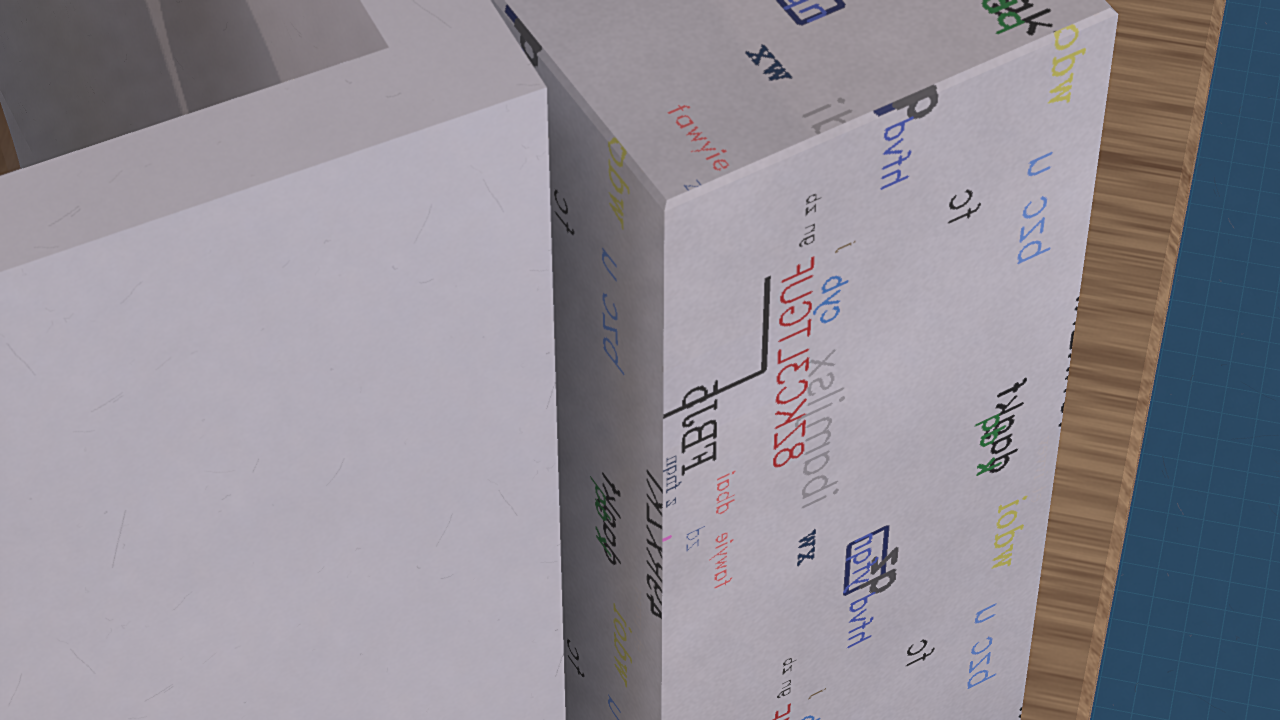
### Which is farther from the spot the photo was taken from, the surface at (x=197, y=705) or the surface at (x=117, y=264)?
the surface at (x=197, y=705)

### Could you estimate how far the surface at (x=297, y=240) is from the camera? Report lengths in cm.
41.5 cm

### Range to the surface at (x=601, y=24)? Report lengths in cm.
44.7 cm

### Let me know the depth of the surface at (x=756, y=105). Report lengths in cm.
43.8 cm

